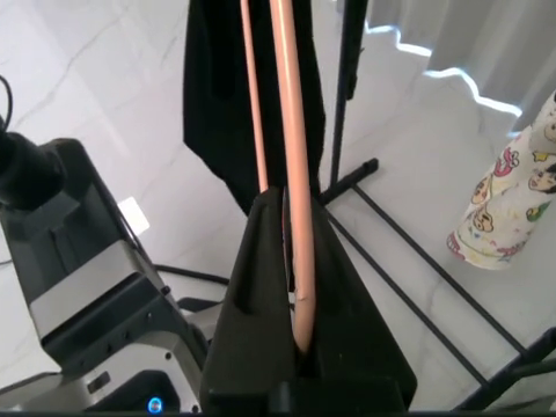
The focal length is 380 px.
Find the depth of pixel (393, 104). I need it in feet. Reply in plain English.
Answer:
The photo places pixel (393, 104) at a depth of 5.0 ft.
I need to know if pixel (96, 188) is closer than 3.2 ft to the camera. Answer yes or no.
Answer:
yes
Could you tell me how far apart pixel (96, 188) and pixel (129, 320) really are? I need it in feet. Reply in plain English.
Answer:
The direct distance between pixel (96, 188) and pixel (129, 320) works out to 0.6 ft.
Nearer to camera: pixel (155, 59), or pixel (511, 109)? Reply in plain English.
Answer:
In this photo, of pixel (155, 59) and pixel (511, 109), the one closer to the camera is pixel (511, 109).
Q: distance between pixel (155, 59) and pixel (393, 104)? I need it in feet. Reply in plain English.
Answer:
Pixel (393, 104) lies at a distance from pixel (155, 59) of about 3.5 ft.
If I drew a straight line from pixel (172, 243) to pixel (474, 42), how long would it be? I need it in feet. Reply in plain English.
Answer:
The real-world distance between pixel (172, 243) and pixel (474, 42) is approximately 4.2 ft.
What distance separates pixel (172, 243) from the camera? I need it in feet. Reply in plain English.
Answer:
In camera coordinates, pixel (172, 243) has a depth of 4.2 ft.
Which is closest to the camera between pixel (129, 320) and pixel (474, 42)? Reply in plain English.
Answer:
Of the two, pixel (129, 320) and pixel (474, 42), the one nearest the camera is pixel (129, 320).
